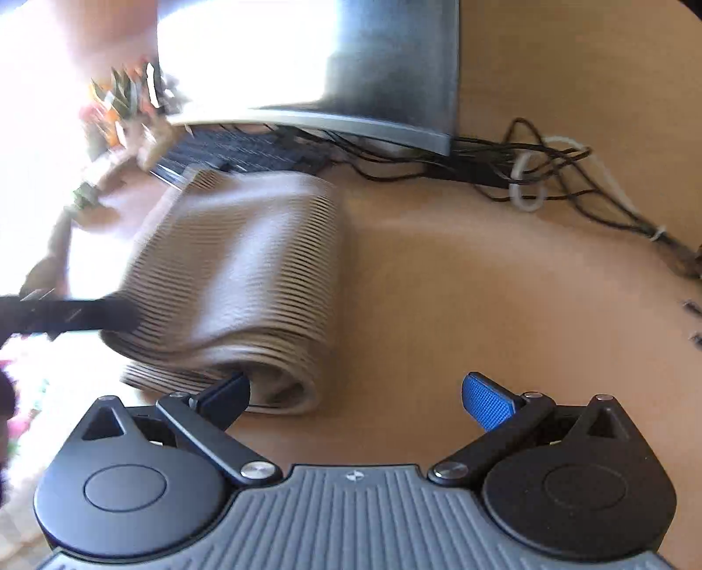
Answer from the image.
Seen from the camera, the striped garment located at (241, 271) lies at a depth of 0.180 m.
In the comparison between the wooden desk located at (460, 285) and the point at (428, 350), the closer to the camera is the point at (428, 350).
In this image, the depth of the point at (78, 308) is roughly 0.109 m.
Measured point to point, the striped garment located at (241, 271) and the wooden desk located at (460, 285) are 0.164 m apart.
The actual distance between the point at (177, 360) and the point at (545, 297) is close to 0.259 m.
Seen from the camera, of the point at (431, 297) and the point at (495, 545) the further one is the point at (431, 297).
